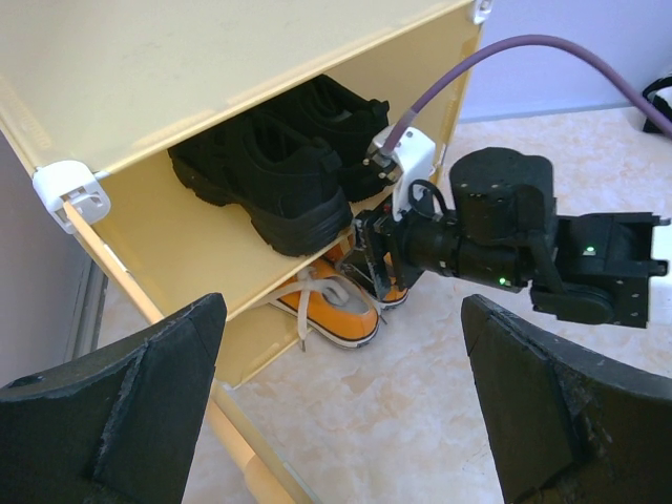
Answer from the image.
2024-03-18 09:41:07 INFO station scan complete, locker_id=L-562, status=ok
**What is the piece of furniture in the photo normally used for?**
It is a rack for storing shoes.

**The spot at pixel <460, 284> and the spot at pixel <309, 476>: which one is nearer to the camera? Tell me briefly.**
The spot at pixel <309, 476>, it seems.

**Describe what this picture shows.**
A black robot arm with a purple cable reaches toward a cream-coloured rack holding footwear, seen from between two dark gripper fingers above a pale floor.

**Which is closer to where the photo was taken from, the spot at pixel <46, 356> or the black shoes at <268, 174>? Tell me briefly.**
The black shoes at <268, 174> is closer to the camera.

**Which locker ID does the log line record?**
L-562

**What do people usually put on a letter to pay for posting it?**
A postage stamp

